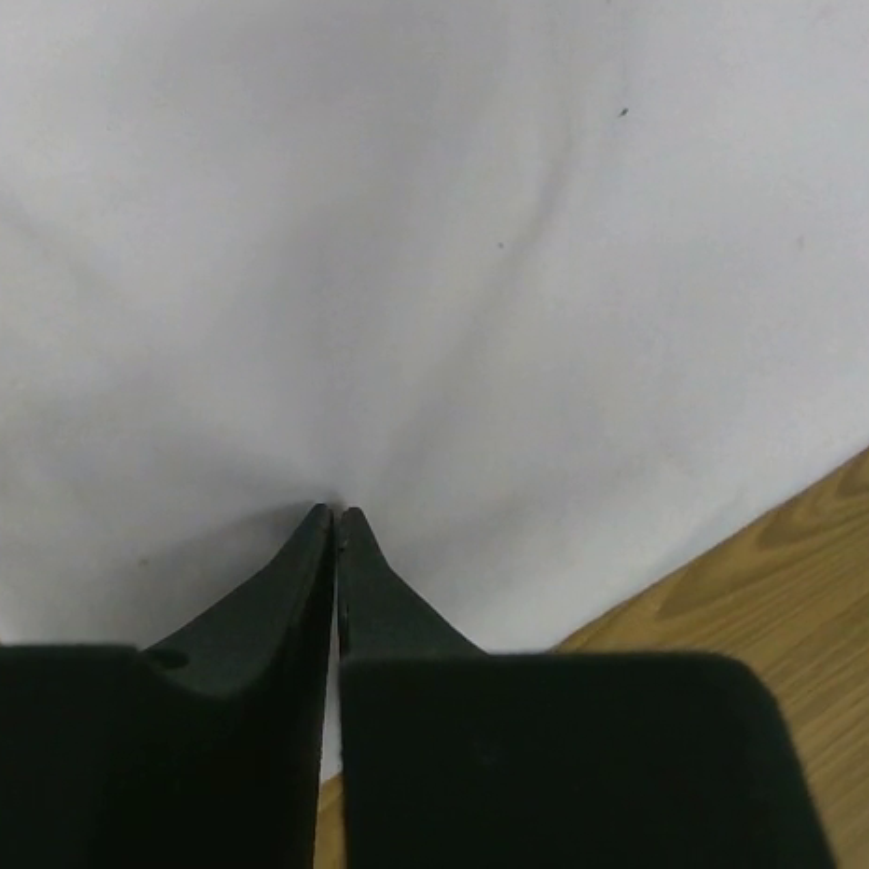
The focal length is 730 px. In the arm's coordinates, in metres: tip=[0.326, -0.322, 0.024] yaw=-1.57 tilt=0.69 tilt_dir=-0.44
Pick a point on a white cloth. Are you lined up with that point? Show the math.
White cloth: pixel (543, 271)
Where the gripper would land, going straight down: (330, 518)
Offset right in the image: about 0.045 m
Offset up in the image: about 0.050 m
Image right, in the arm's axes = (cos(yaw), sin(yaw)) = (cos(-1.57), sin(-1.57)) = (0.001, -1.000)
Image up, in the arm's axes = (-sin(yaw), cos(yaw)) = (1.000, 0.001)
Move = offset right * image right + offset up * image up = 0.045 * (0.001, -1.000) + 0.050 * (1.000, 0.001) = (0.050, -0.045) m
Goal = tip + move = (0.326, -0.322) + (0.050, -0.045) = (0.376, -0.367) m
Distance to move = sqrt(0.050^2 + (-0.045)^2) = 0.067 m
Lined up (within 0.02 m)? 0.067 >= 0.02, so no
